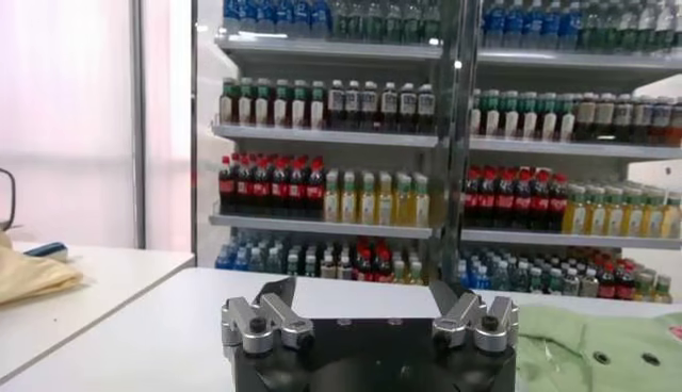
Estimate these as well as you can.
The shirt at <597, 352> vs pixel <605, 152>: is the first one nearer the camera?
Yes
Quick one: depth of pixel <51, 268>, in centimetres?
50.8 cm
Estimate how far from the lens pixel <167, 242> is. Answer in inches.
85.3 in
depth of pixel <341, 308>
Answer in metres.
0.505 m
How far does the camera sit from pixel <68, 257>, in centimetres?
64.2 cm
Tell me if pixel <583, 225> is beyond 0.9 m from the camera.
Yes
